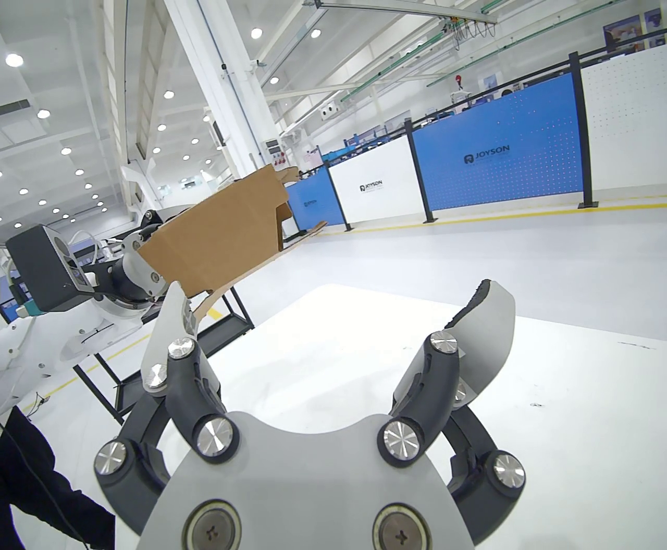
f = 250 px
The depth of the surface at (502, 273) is 1.57 m.
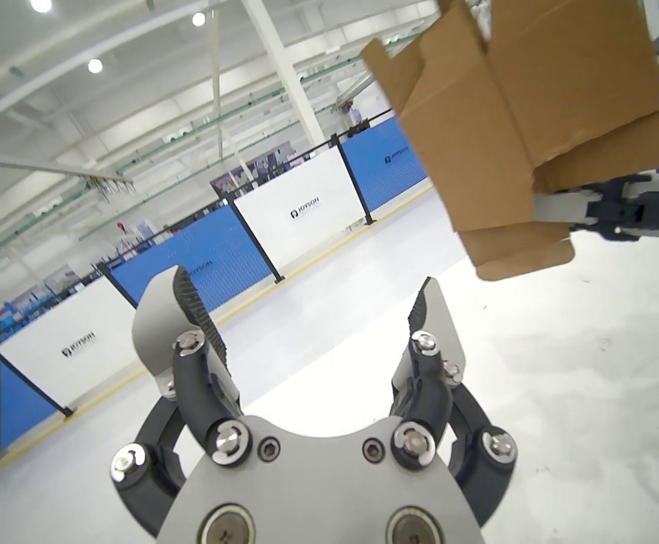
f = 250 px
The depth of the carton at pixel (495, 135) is 0.16 m.
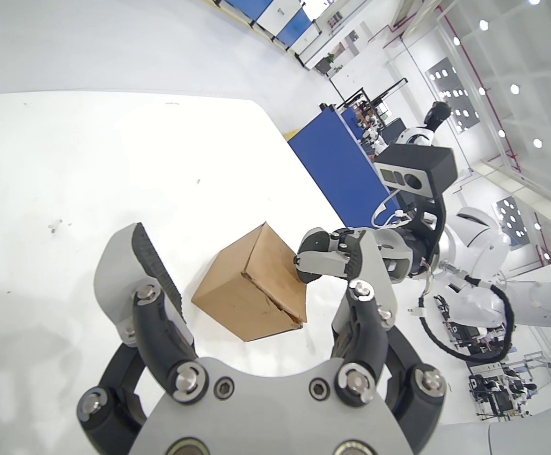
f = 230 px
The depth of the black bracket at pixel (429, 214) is 0.25 m.
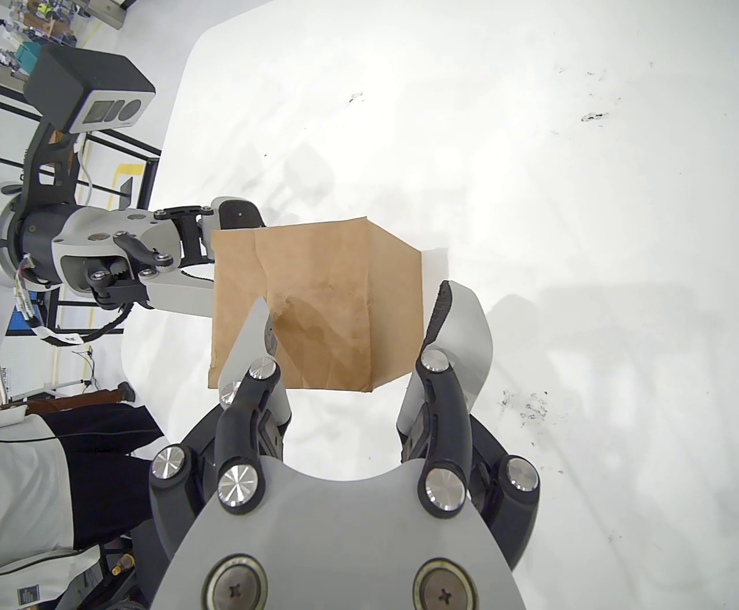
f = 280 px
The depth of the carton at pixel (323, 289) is 0.12 m.
